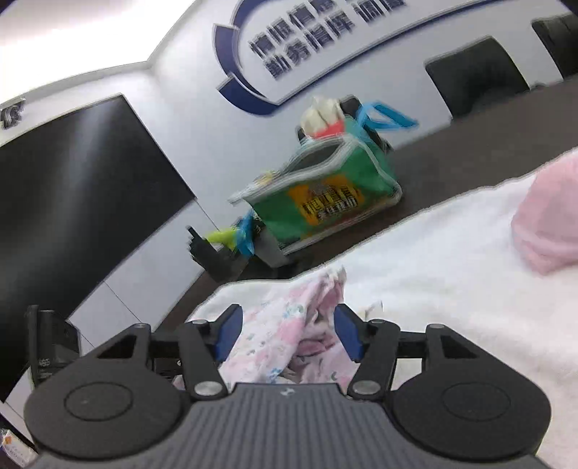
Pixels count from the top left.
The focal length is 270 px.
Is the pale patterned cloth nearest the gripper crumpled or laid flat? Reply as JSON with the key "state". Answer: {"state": "crumpled"}
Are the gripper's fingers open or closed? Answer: The gripper is open.
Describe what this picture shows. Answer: A black gripper reaches toward crumpled pale cloth on a dark table, with a green and orange container, a large dark panel and a bright room beyond.
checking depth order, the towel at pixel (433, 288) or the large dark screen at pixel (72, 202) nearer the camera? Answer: towel
